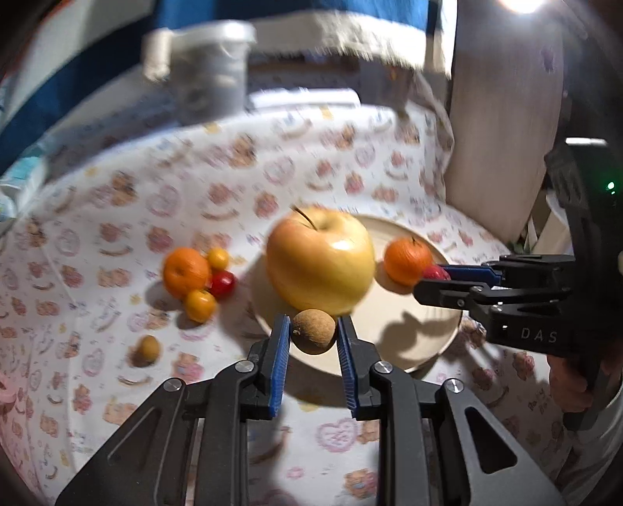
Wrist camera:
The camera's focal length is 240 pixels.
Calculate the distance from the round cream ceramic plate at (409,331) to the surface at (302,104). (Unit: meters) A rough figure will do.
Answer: I get 0.26 m.
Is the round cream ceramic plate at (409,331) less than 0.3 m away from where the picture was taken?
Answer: Yep.
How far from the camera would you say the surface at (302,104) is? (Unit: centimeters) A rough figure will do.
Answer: Roughly 23 cm from the viewpoint.
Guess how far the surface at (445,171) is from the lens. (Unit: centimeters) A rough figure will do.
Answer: I'd estimate 37 cm.
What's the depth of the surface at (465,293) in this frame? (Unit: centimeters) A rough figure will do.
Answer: Around 12 cm.
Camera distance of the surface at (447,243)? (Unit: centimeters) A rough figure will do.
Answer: 30 cm or so.
